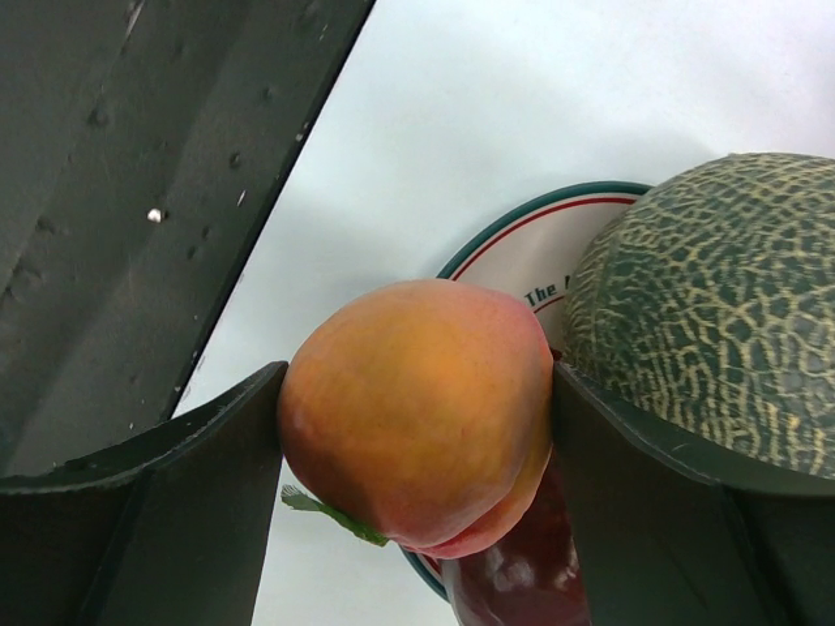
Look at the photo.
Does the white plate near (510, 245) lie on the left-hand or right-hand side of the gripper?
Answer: right
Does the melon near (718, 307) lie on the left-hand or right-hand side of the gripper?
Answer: right
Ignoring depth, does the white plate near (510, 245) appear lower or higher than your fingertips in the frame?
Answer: Higher.
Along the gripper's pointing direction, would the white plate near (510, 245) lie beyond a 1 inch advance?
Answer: Yep.
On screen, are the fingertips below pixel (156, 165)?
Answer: Yep.
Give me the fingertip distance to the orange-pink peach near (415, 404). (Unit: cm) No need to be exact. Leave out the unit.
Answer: 5
